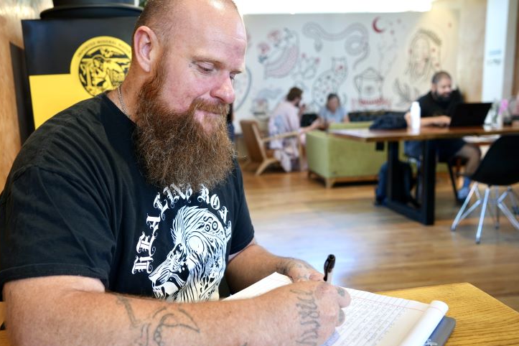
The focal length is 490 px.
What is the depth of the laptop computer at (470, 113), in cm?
451.2
